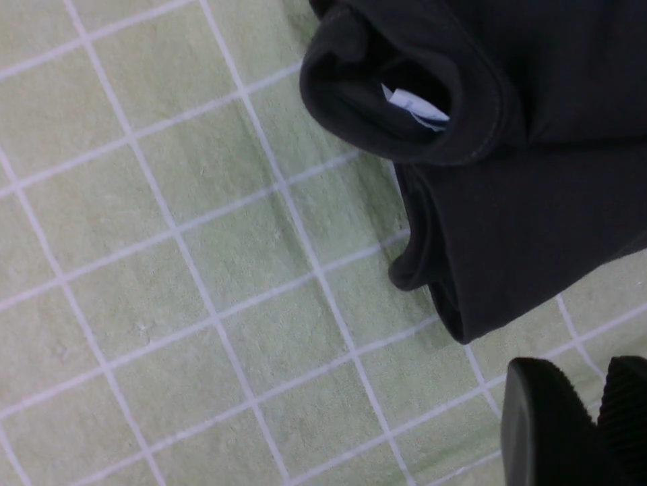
[request] Is the distance from the camera to the spot at (93, 93) smaller than the distance from the camera to the spot at (380, 22)?
[reply] no
[request] Distance from camera to the spot at (381, 80): does it exceed 10 centimetres?
[reply] yes
[request] How far does the spot at (577, 387) sit from the spot at (381, 80)? Write numbers in words.
[reply] eighteen centimetres
[request] Along the viewing direction, how far away is the spot at (457, 94)? Write numbers in words.
[reply] eighteen centimetres
[request] For this image, determine the depth of the spot at (295, 163). Write numbers in words.
[reply] twenty-five centimetres
